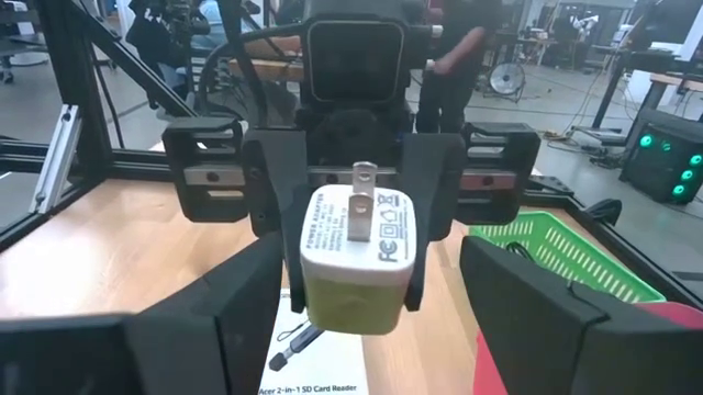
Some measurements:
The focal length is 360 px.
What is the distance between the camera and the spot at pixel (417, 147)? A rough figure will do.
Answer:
0.16 m
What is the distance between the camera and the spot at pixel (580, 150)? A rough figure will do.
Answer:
3.57 m
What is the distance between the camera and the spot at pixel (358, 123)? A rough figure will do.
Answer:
0.18 m
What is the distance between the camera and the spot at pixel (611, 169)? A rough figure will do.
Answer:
3.26 m
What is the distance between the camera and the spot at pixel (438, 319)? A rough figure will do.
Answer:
0.34 m
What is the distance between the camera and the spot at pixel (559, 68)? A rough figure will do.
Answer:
4.26 m
